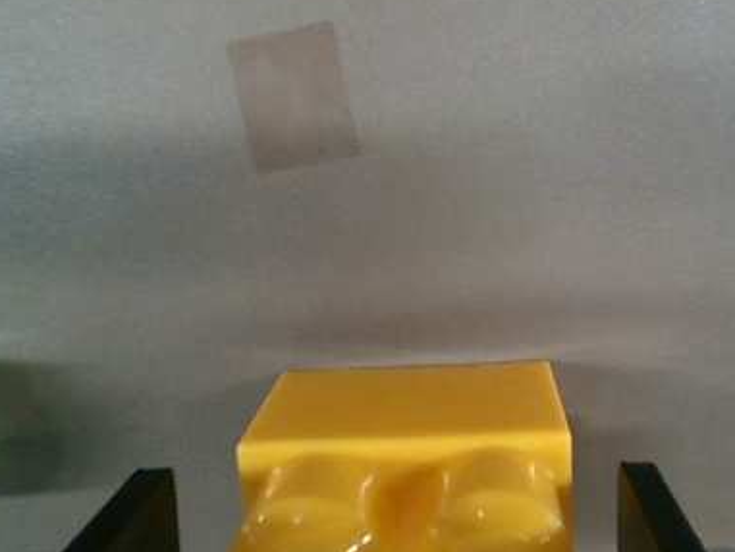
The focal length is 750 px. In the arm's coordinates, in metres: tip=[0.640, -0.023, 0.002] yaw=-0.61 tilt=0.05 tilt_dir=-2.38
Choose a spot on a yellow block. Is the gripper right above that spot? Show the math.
Yellow block: pixel (404, 489)
Where the gripper would land: (400, 480)
Error right in the picture ≈ 0.003 m
Error up in the picture ≈ 0.012 m
Picture right, in the arm's axes = (cos(yaw), sin(yaw)) = (cos(-0.61), sin(-0.61)) = (0.820, -0.573)
Picture up, in the arm's axes = (-sin(yaw), cos(yaw)) = (0.573, 0.820)
Move = error right × picture right + error up × picture up = 0.003 × (0.820, -0.573) + 0.012 × (0.573, 0.820) = (0.009, 0.008) m
Goal = tip + move = (0.640, -0.023) + (0.009, 0.008) = (0.649, -0.015) m
Length of the move = √(0.009² + 0.008²) = 0.012 m
Lined up (within 0.02 m)? 0.012 < 0.02, so yes
